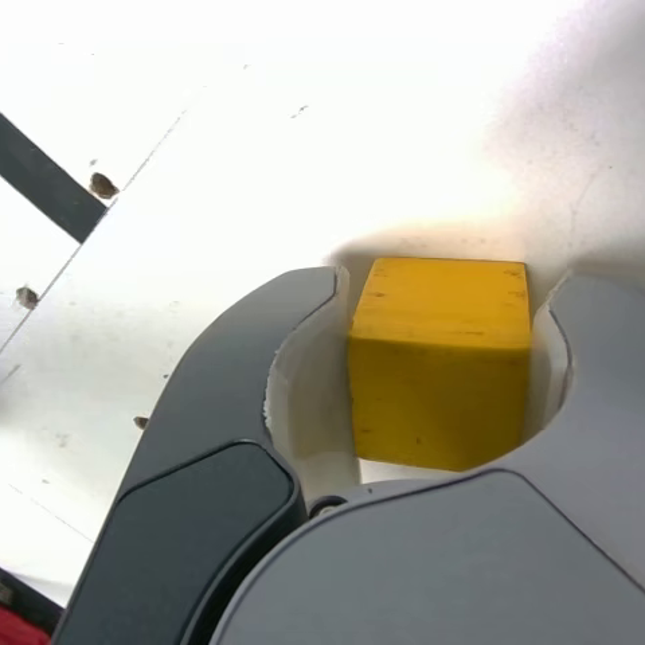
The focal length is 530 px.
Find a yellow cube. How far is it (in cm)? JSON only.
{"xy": [440, 364], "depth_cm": 11.3}
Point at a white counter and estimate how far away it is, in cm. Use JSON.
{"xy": [366, 122], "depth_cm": 12.8}
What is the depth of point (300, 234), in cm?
15.0
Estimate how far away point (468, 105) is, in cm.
12.0
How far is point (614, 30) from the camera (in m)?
0.11
